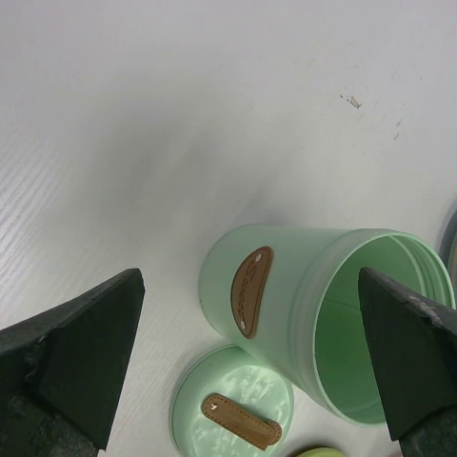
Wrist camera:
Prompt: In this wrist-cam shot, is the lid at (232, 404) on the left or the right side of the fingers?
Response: left

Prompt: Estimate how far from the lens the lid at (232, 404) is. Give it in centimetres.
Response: 29.2 cm

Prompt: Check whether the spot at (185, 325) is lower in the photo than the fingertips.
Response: yes

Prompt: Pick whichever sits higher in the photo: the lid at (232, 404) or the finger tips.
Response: the finger tips

